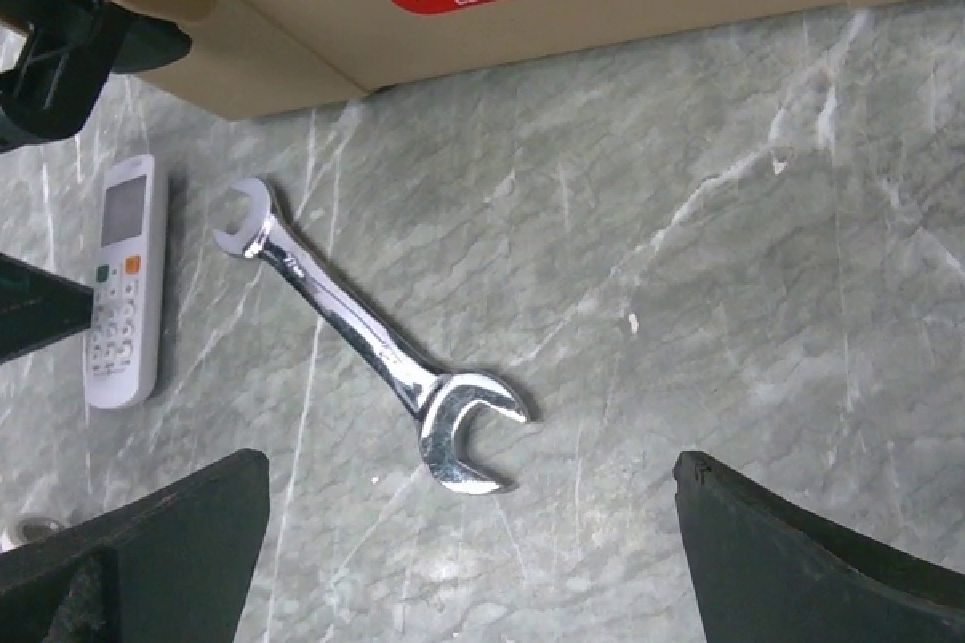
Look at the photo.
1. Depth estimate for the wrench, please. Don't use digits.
twenty-eight centimetres
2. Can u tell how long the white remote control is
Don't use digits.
fourteen centimetres
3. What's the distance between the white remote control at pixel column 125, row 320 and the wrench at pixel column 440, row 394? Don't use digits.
twenty centimetres
